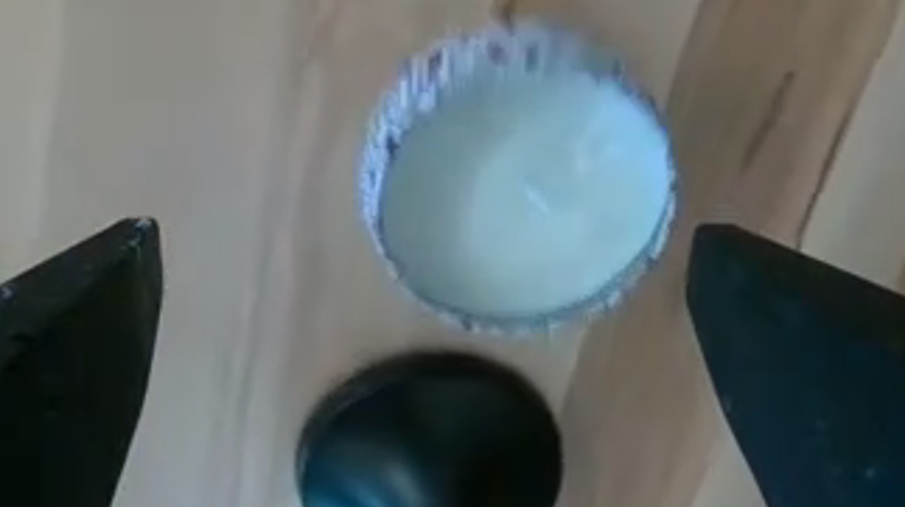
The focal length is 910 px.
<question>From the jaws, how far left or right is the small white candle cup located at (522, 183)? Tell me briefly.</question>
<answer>It comes to 2.2 centimetres right.</answer>
